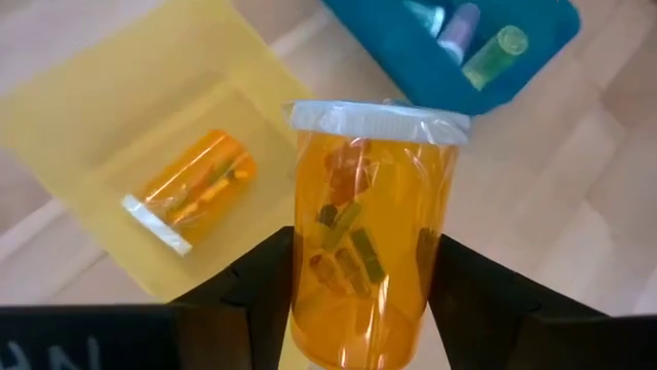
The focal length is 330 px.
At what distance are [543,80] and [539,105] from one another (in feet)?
0.10

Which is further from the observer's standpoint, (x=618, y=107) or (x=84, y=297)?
(x=618, y=107)

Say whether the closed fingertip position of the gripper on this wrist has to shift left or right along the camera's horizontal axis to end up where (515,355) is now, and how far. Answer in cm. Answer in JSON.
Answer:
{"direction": "right", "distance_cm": 2.3}

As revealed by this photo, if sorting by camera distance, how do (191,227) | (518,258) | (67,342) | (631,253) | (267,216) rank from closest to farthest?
(67,342), (191,227), (267,216), (518,258), (631,253)

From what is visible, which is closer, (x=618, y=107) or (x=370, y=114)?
(x=370, y=114)

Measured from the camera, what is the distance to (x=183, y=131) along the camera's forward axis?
0.762 ft

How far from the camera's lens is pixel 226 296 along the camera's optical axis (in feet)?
0.20

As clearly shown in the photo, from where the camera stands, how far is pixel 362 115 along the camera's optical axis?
0.232ft

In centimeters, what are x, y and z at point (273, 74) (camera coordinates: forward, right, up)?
(26.0, -4.5, 8.9)

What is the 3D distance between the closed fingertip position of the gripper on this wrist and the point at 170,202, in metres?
0.13

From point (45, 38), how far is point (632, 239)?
0.52 m

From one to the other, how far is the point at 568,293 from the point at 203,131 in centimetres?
33.0

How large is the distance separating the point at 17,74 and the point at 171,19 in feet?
0.34

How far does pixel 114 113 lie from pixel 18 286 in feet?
0.38

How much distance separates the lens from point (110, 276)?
0.667 feet

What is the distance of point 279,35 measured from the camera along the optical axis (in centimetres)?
26.8

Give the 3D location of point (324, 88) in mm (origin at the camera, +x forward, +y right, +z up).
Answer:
(268, -5, 80)

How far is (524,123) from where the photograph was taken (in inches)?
12.39

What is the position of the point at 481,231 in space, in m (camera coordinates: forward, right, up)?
(0.278, 0.127, -0.037)

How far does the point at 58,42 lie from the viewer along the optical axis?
224mm

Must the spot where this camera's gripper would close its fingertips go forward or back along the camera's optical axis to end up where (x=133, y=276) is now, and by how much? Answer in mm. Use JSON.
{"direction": "forward", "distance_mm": 97}

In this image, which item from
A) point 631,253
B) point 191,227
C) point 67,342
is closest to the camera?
point 67,342

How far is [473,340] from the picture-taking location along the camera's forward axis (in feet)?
0.24

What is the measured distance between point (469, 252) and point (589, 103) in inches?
14.31

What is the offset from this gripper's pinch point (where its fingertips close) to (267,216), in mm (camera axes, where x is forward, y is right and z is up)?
(125, -55, -1)

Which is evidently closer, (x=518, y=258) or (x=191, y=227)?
(x=191, y=227)

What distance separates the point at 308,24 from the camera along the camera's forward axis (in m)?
0.28
